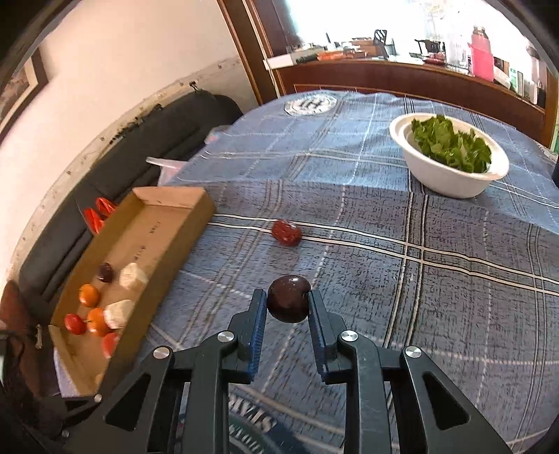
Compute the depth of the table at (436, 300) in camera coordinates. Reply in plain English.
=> It's 12.9 centimeters away.
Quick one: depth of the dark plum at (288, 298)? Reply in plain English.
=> 11.6 centimeters or so.
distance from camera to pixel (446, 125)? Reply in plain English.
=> It's 15.9 centimeters away.
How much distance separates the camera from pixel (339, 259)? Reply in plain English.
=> Maybe 17.8 centimeters.
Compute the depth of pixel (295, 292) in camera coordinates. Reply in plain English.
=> Depth: 11.8 centimeters.
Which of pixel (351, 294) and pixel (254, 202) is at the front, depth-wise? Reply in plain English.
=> That would be pixel (351, 294).
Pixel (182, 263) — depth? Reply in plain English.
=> 22.4 centimeters.
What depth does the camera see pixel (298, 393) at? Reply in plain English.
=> It's 11.9 centimeters away.
